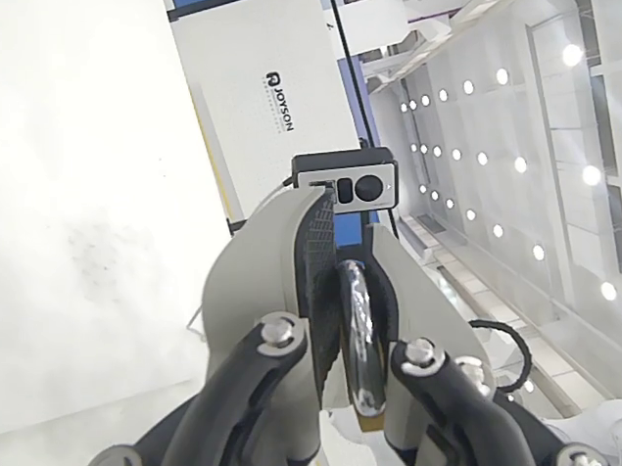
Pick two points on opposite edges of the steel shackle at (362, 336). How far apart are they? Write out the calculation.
True size ≈ 3.6 cm
Edge pixels: (354, 261), (371, 419)
Size in the image = sqrt((371 - 354)^2 + (419 - 261)^2) = 159 px
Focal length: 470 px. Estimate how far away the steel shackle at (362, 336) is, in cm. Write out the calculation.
Distance from the camera = focal length * true size / size in the image = 470 * 3.6 / 159 = 10.6 cm
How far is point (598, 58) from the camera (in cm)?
467.8
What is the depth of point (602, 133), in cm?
494.0
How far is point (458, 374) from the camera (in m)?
0.087
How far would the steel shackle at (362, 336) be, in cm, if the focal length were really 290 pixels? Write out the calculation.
Distance from the camera = focal length * true size / size in the image = 290 * 3.6 / 159 = 6.6 cm
